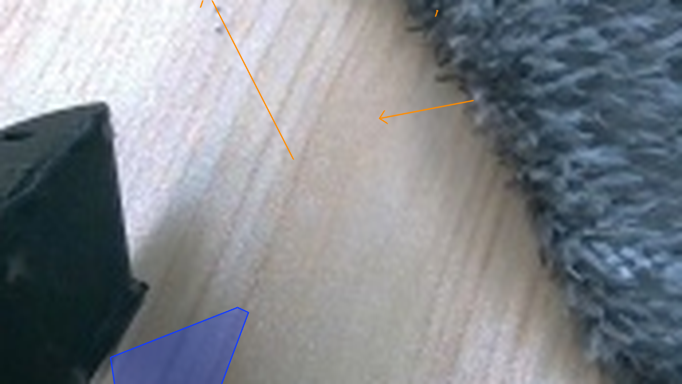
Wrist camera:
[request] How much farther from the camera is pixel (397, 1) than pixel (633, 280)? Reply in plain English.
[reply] Depth difference is 3.3 centimetres.
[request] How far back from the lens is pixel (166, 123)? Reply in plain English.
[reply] 11.2 centimetres, roughly.
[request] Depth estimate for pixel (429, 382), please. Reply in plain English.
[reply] The depth is 9.8 centimetres.
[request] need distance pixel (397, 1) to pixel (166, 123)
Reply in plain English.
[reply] The distance is about 3.5 centimetres.
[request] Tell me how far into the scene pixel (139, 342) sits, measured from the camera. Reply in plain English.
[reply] The camera is 10.3 centimetres from pixel (139, 342).
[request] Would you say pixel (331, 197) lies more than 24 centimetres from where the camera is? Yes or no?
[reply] No.
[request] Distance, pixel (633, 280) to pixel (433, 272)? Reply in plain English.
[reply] Estimated: 2.7 centimetres.
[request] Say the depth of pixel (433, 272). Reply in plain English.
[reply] Pixel (433, 272) sits about 10.3 centimetres away.
